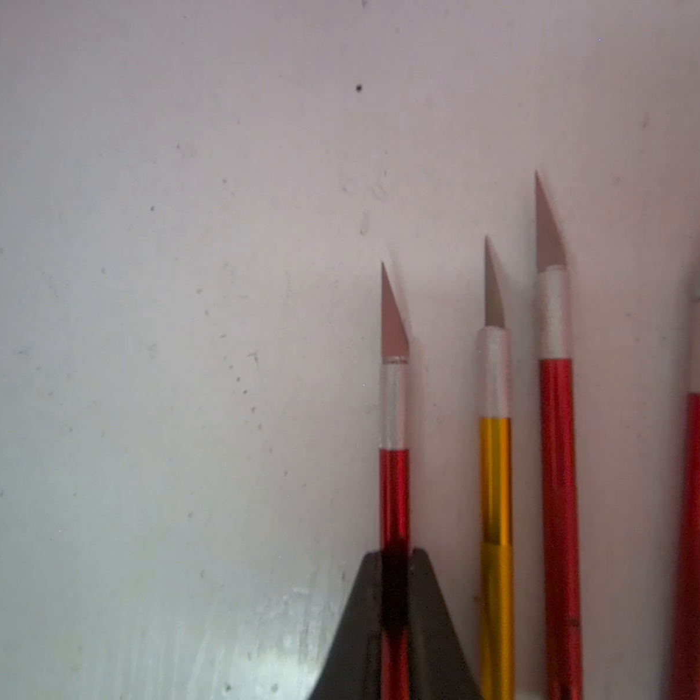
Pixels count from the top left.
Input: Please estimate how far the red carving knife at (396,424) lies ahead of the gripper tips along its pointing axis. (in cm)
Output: approximately 2.0 cm
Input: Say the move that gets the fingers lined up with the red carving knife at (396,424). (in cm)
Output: 0.2 cm to the left; 2.6 cm up
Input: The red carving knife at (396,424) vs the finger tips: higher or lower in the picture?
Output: higher
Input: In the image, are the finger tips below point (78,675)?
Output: no
